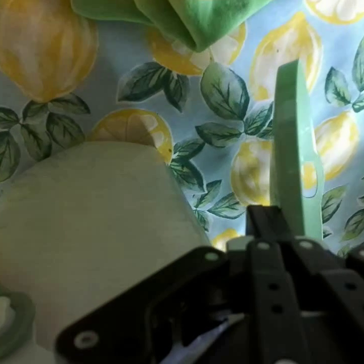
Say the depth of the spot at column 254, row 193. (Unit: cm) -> 38.1
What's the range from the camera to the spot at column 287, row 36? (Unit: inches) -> 11.6
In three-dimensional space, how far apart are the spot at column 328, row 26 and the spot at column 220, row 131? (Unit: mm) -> 123
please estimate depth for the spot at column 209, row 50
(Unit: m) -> 0.288
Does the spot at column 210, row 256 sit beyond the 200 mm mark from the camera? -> nope
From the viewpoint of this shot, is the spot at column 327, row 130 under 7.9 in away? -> nope
